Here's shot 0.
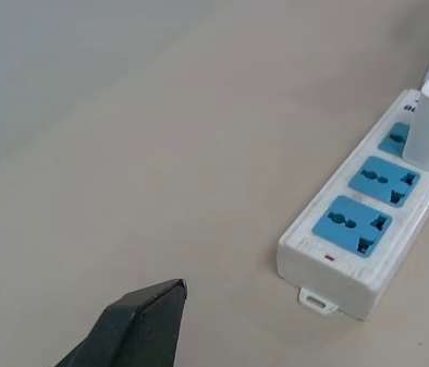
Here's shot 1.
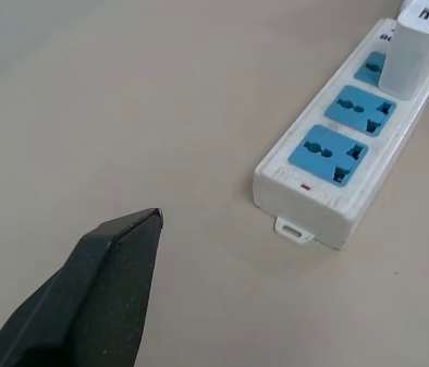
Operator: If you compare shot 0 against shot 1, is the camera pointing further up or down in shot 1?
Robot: Down
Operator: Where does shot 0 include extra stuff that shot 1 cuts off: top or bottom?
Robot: Top
